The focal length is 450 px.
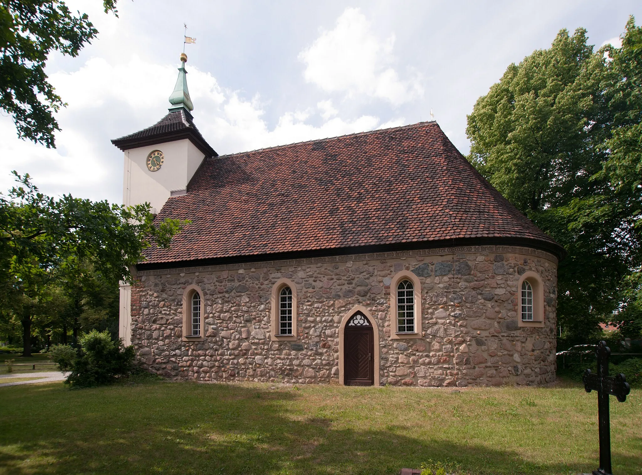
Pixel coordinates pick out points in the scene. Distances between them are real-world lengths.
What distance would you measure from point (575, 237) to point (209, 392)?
13730 mm

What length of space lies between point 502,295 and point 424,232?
2.79 m

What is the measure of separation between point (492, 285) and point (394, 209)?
3734mm

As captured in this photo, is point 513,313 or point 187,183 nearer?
point 513,313

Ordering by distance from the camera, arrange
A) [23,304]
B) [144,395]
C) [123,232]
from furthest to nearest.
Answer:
[23,304], [144,395], [123,232]

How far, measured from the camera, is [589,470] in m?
6.05

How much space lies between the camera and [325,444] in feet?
23.6

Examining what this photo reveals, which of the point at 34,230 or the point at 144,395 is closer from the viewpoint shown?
the point at 34,230

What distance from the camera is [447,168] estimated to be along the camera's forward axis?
15.1 meters

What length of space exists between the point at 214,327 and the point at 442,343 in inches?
300

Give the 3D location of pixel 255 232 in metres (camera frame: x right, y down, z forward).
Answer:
(-2.26, -0.16, 15.70)

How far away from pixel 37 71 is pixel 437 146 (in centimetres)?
1219

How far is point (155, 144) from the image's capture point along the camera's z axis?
20.7m

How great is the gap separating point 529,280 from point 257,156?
12.0 metres

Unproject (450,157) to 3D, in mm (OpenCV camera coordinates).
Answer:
(4529, -2791, 15719)

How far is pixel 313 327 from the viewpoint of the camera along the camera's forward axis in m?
14.2

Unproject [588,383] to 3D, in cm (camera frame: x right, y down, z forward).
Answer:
(365, 198, 614)

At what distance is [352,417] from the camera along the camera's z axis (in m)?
8.87

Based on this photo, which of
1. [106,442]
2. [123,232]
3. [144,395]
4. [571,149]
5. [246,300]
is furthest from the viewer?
[571,149]

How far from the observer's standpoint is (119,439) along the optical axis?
25.0 ft

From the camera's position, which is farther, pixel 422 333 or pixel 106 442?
pixel 422 333

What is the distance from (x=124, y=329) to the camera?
18578 mm

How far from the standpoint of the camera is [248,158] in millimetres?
19828
